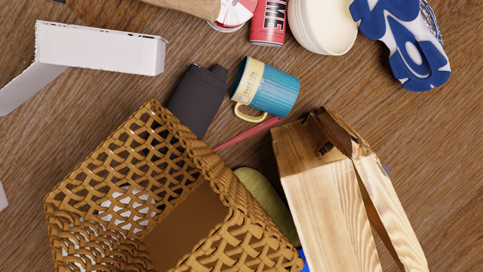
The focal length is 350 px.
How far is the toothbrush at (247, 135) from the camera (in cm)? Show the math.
Edges: (212, 150), (281, 117)
Physical size across the line of sight ≈ 15.0 cm
Size in the image = √((281 - 212)² + (150 - 117)²) = 76 px
Distance = focal length × physical size / size in the image = 350 × 15.0 / 76 = 69.1 cm
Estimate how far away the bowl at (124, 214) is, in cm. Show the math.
Edges: (137, 189), (104, 229)
Physical size across the line of sight ≈ 9.9 cm
Size in the image = √((137 - 104)² + (229 - 189)²) = 52 px
Distance = focal length × physical size / size in the image = 350 × 9.9 / 52 = 66.6 cm
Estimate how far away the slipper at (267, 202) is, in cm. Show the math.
Edges: (237, 168), (300, 244)
Physical size across the line of sight ≈ 19.6 cm
Size in the image = √((300 - 237)² + (244 - 168)²) = 99 px
Distance = focal length × physical size / size in the image = 350 × 19.6 / 99 = 69.3 cm
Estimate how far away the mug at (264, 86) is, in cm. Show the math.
Edges: (234, 77), (295, 102)
Physical size across the line of sight ≈ 12.1 cm
Size in the image = √((295 - 234)² + (102 - 77)²) = 66 px
Distance = focal length × physical size / size in the image = 350 × 12.1 / 66 = 64.2 cm
